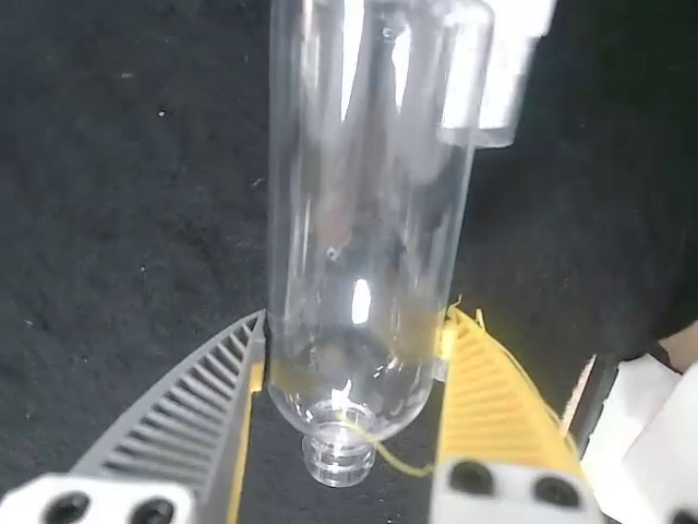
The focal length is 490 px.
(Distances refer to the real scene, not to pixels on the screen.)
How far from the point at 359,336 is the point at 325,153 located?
41 millimetres

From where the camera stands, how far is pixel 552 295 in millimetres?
158

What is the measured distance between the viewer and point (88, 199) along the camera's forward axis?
0.515ft

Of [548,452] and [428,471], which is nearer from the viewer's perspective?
[548,452]

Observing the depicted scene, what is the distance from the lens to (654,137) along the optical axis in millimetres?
138

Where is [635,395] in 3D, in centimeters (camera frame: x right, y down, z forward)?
(9.7, 4.5, 16.1)

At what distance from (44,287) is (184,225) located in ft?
0.188

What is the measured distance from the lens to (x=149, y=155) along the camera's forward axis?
0.150m

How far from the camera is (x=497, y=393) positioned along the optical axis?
3.97 inches

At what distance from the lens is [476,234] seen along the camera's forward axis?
152 mm

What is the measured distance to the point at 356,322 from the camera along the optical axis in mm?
111

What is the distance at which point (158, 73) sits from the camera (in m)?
0.140

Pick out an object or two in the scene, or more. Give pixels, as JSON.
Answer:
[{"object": "clear bottle", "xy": [365, 209]}]

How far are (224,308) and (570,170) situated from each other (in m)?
0.117

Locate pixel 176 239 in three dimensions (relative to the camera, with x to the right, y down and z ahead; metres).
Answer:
(-0.052, -0.005, 0.160)

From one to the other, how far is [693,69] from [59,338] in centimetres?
21.5
